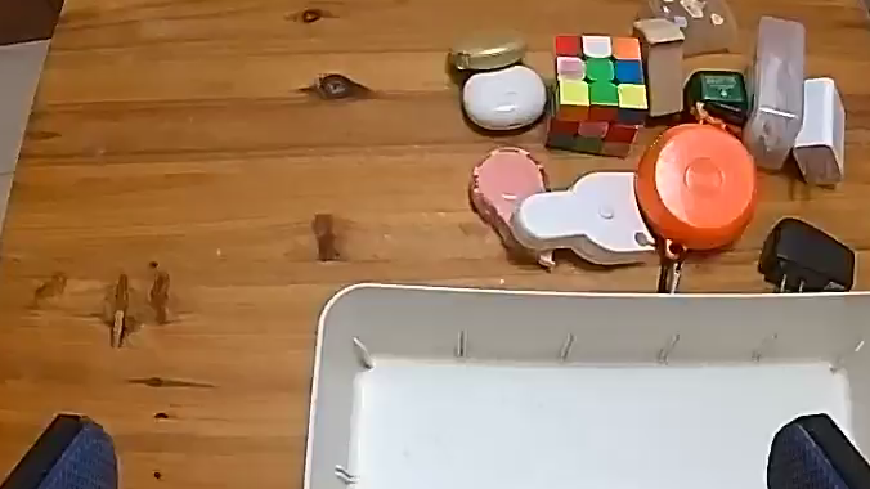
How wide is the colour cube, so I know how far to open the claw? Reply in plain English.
I'd put it at 5.5 cm.
